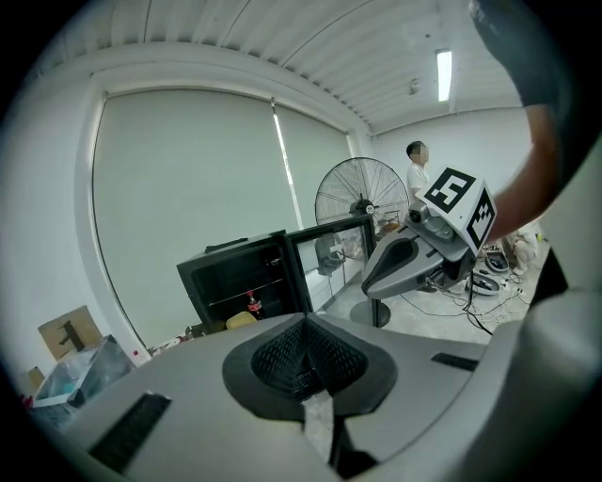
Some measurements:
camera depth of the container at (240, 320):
595 mm
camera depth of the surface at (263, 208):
1304 mm
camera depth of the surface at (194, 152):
871 mm
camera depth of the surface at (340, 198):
1012 mm
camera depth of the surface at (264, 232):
1310 mm
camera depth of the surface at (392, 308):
1251 mm
